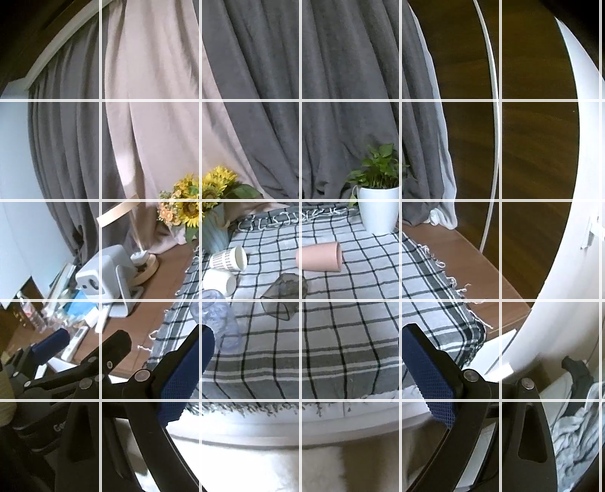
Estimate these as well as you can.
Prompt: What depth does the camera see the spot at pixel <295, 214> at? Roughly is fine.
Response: It's about 84 centimeters away.

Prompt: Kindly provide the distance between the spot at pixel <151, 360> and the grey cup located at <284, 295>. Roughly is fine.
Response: It's about 36 centimeters.

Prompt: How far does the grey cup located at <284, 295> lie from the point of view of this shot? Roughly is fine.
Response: 53 centimeters, roughly.

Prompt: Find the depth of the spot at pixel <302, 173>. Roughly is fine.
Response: It's about 77 centimeters away.

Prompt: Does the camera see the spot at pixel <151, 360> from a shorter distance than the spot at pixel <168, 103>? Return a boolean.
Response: true

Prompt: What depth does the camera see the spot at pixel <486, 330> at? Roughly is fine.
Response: Depth: 35 centimeters.

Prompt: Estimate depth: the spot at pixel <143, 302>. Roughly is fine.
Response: The camera is 58 centimeters from the spot at pixel <143, 302>.

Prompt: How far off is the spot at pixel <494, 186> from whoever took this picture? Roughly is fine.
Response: The camera is 44 centimeters from the spot at pixel <494, 186>.

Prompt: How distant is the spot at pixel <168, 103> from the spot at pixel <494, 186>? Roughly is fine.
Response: Estimated: 103 centimeters.

